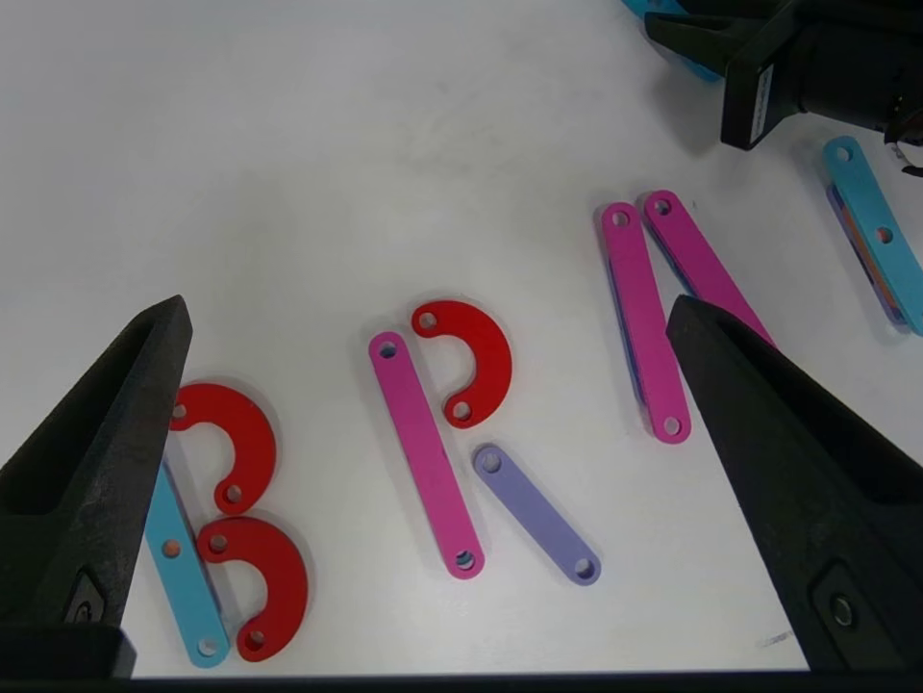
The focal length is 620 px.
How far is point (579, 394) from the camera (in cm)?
33.1
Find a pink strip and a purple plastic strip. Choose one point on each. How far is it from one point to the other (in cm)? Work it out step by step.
Pink strip: pixel (449, 518), depth ≈ 31.1 cm
Purple plastic strip: pixel (556, 537), depth ≈ 31.8 cm
Difference across the image ≈ 5.7 cm
Depth difference = 31.8 − 31.1 = 0.7 cm
Total distance = √(difference across the image² + depth difference²) = √(5.7² + 0.7²) = 5.7 cm
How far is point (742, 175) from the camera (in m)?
0.349
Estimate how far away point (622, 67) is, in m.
0.356
